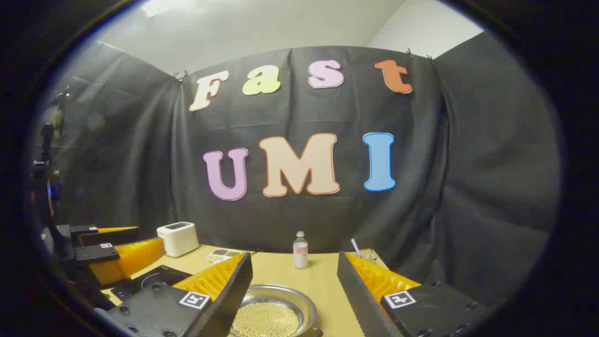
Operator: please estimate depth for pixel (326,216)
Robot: The camera is separated from pixel (326,216) by 32.9 inches.
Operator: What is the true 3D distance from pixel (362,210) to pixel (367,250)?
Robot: The vector from pixel (362,210) to pixel (367,250) has a length of 9.7 inches.
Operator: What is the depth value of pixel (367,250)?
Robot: The camera is separated from pixel (367,250) by 30.3 inches.
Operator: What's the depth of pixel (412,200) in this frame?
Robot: The depth of pixel (412,200) is 31.0 inches.
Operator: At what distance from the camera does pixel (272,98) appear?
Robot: Pixel (272,98) has a depth from the camera of 35.6 inches.
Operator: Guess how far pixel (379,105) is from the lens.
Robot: The distance between the lens and pixel (379,105) is 33.4 inches.
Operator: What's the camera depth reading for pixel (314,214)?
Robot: The camera sees pixel (314,214) at a depth of 33.2 inches.
